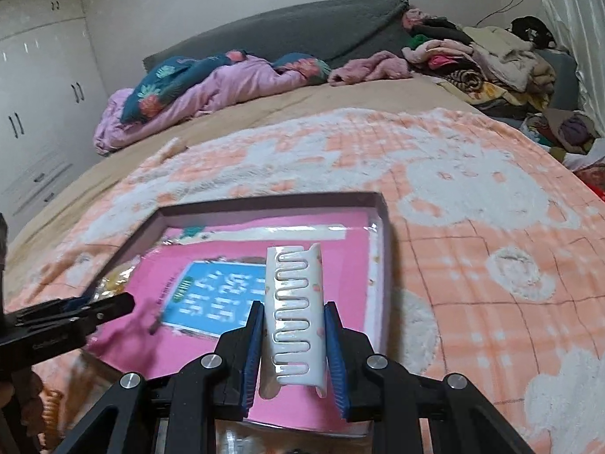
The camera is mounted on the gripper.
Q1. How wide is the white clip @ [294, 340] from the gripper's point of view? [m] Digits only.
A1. 0.024

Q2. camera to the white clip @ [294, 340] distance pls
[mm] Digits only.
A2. 102

